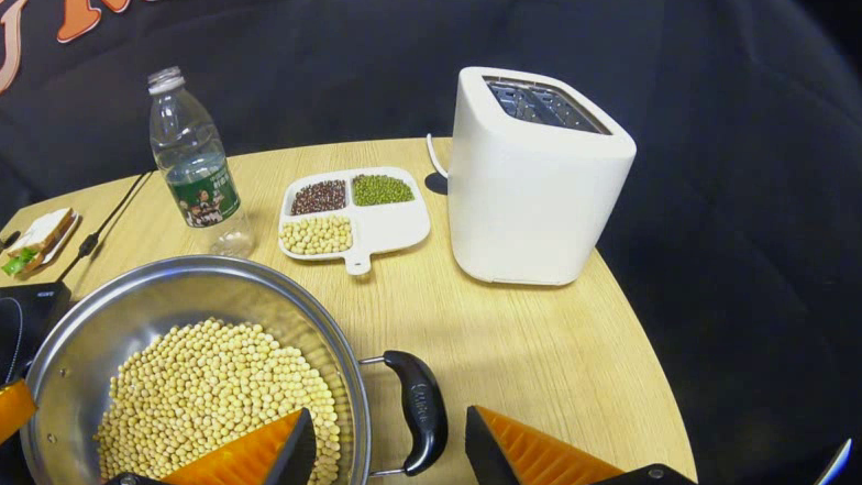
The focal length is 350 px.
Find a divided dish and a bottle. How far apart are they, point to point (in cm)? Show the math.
Divided dish: pixel (355, 213), depth ≈ 35.9 cm
Bottle: pixel (190, 158), depth ≈ 24.8 cm
Offset across the image ≈ 13.6 cm
Depth offset = 35.9 - 24.8 = 11.1 cm
Total distance = sqrt(offset across the image^2 + depth offset^2) = sqrt(13.6^2 + 11.1^2) = 17.6 cm
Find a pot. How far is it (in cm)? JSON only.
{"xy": [196, 389], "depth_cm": 21.7}
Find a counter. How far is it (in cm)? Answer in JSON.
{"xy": [537, 356], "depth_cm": 24.4}
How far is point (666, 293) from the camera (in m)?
0.582
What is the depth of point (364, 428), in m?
0.142
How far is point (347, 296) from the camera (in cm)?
30.0
